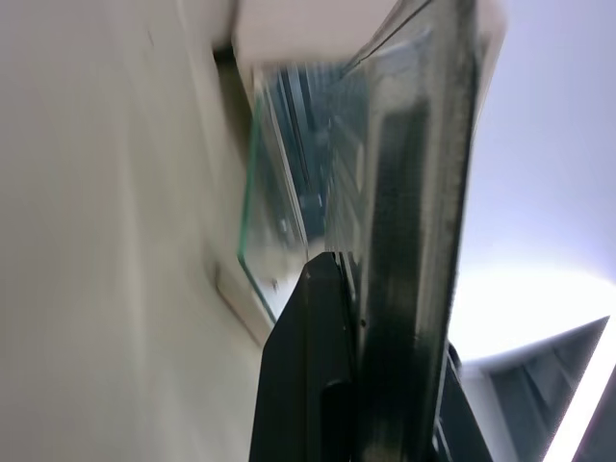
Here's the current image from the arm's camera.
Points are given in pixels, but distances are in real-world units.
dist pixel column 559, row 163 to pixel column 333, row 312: 89.1 cm.
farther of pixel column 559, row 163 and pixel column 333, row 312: Pixel column 559, row 163.
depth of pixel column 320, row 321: 6.5 cm.
